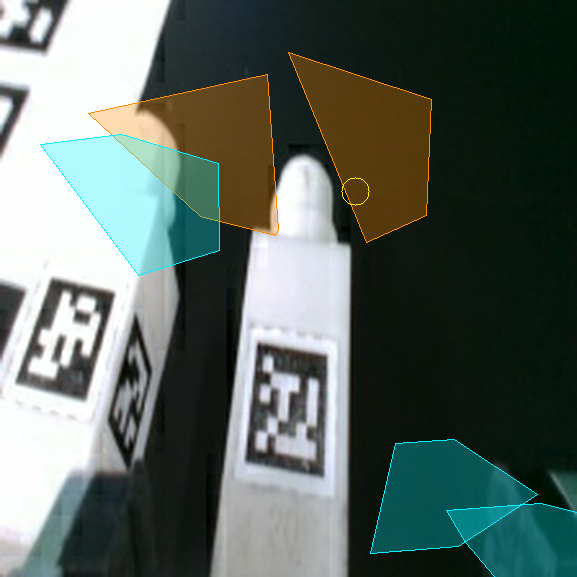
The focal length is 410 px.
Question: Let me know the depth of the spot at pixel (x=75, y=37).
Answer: around 0.197 m

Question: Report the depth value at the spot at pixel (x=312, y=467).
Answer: around 0.100 m

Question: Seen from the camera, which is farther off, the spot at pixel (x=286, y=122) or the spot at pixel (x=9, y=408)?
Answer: the spot at pixel (x=286, y=122)

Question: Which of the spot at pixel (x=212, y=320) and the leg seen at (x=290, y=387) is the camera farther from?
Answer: the spot at pixel (x=212, y=320)

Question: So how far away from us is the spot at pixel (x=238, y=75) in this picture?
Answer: around 0.192 m

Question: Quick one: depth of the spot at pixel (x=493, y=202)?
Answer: around 0.170 m

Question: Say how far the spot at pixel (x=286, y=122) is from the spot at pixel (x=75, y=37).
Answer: around 0.106 m

